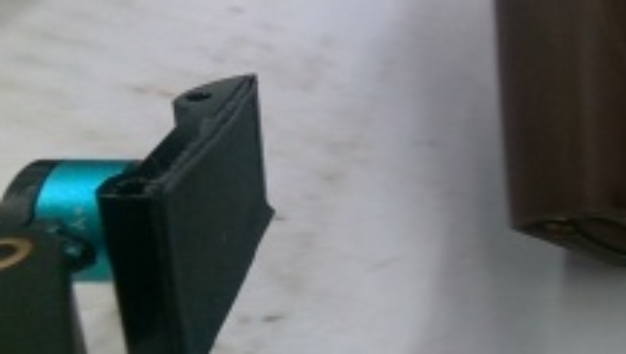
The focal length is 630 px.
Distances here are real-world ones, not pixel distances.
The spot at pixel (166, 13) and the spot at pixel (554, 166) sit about 14.0 cm from each other.
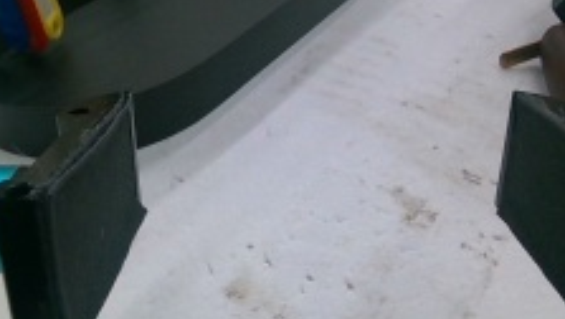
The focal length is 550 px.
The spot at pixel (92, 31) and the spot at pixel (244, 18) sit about 8.9 cm from each other.
